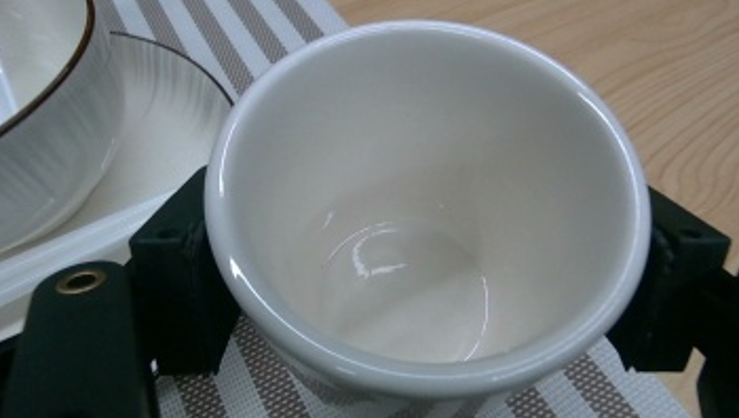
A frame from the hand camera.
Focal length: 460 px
what depth is the white cup at pixel column 427, row 203 at
(Unit: cm) Return JSON.
Answer: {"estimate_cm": 12.8}
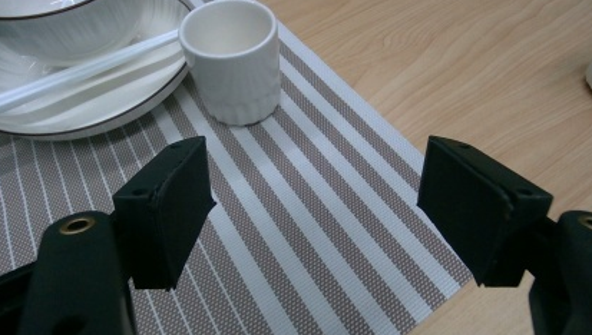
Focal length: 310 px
what depth is the small white ribbed cup at pixel column 231, row 60 at
(Unit: cm) Return JSON.
Answer: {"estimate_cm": 18.5}
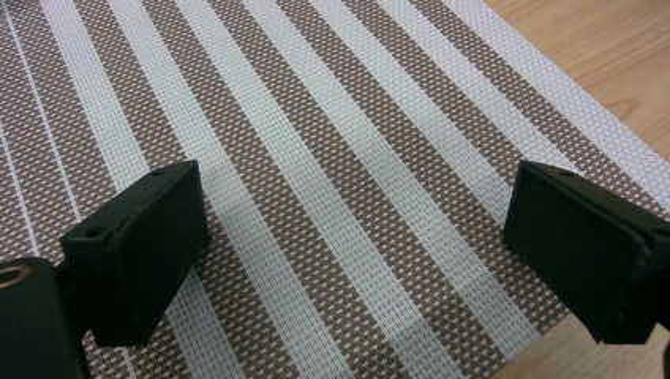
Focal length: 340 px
what depth is the striped placemat at pixel column 332, row 158 at
(Unit: cm) Return JSON.
Answer: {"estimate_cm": 10.8}
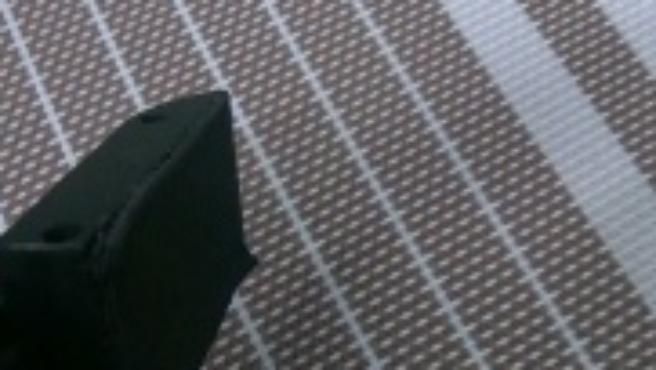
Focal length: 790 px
what depth is the placemat at pixel column 422, row 9 at
(Unit: cm) Return JSON.
Answer: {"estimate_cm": 13.1}
